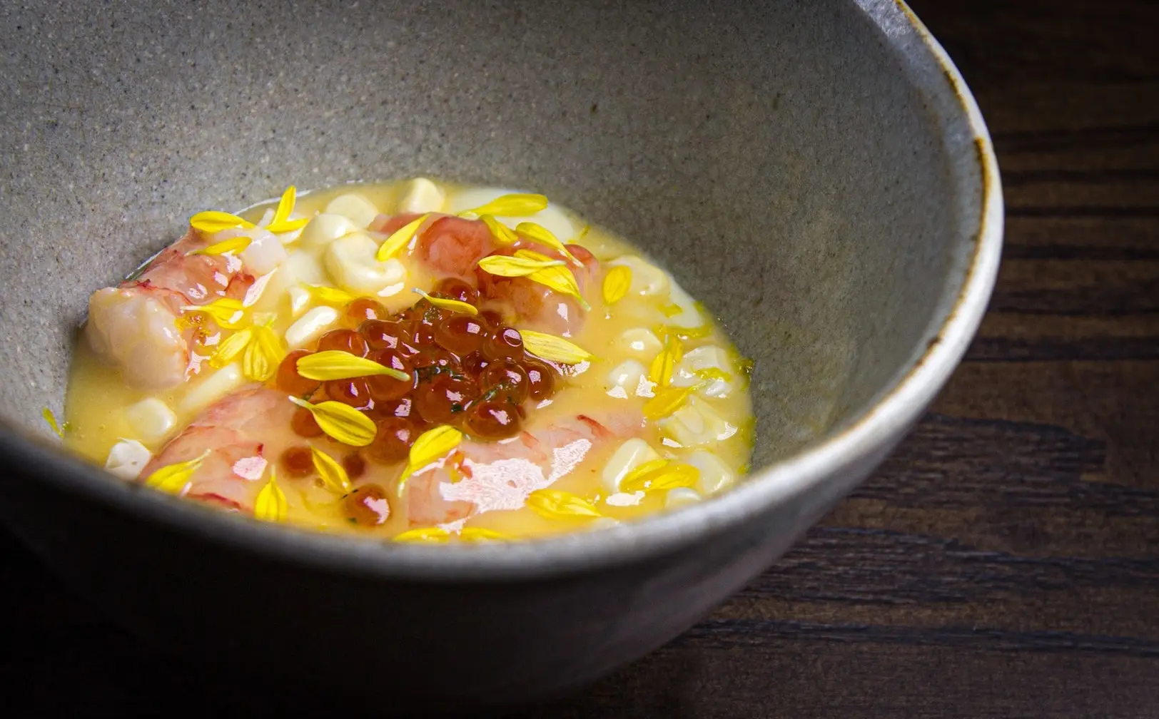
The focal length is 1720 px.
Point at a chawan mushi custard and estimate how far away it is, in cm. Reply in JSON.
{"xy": [412, 368], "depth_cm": 23.4}
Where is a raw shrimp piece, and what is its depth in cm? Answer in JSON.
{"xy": [509, 468], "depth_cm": 22.5}
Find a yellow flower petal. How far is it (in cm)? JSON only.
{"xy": [343, 366], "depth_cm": 23.0}
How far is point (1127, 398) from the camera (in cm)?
27.0
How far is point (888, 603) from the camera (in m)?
0.239
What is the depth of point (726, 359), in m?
0.257
